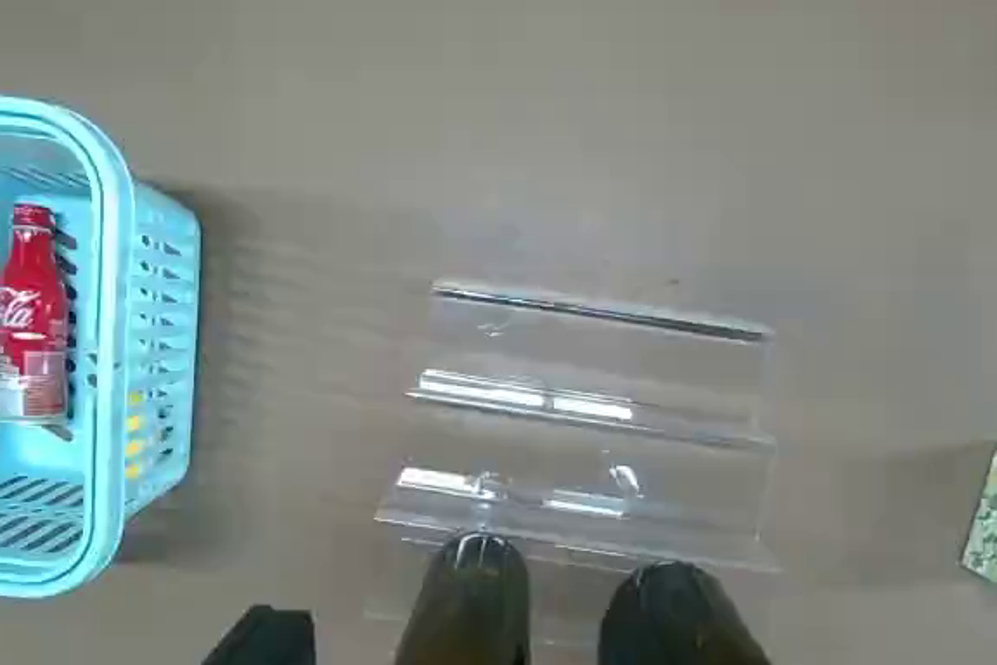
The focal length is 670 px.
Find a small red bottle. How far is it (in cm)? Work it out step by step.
Position in the image: (32, 298)
Endpoints: (30, 205), (30, 423)
Apparent size = 423 − 205 = 218 px
Physical size ≈ 18.2 cm
Depth = focal length × physical size ÷ apparent size = 670 × 18.2 ÷ 218 = 55.9 cm
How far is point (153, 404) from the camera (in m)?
0.52
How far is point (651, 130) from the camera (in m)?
0.56
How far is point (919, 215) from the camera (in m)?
0.56
